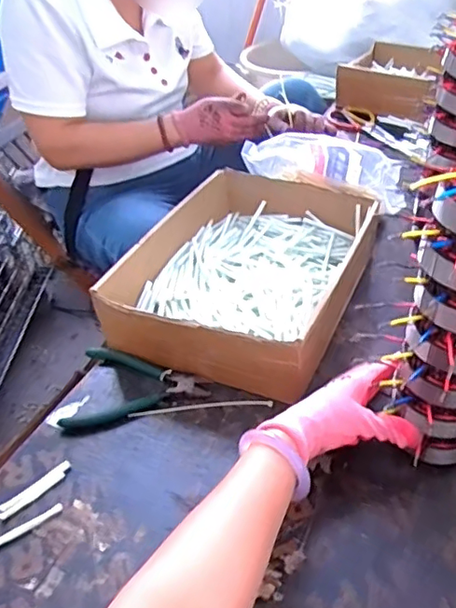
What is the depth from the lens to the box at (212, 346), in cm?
70.0
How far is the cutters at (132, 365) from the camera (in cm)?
60.4
